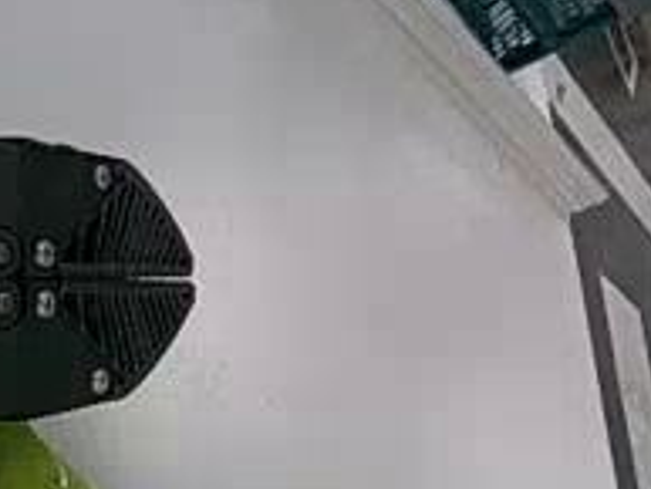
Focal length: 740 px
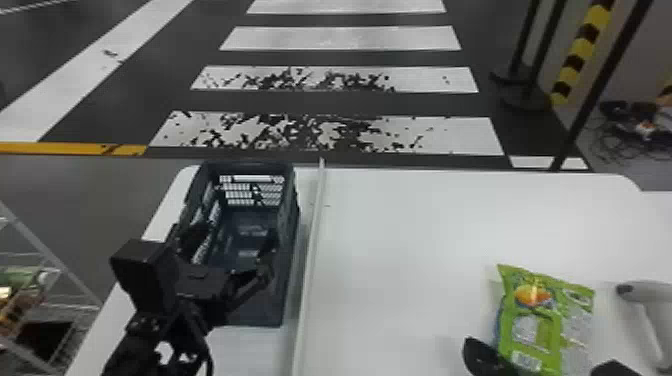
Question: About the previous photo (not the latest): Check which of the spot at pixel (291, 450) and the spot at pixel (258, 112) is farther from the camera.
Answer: the spot at pixel (258, 112)

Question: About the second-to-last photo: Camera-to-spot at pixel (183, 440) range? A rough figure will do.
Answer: 26 cm

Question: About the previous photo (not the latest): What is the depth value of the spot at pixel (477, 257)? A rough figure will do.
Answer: 49 cm

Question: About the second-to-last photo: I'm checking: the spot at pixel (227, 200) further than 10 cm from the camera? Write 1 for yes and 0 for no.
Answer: 1

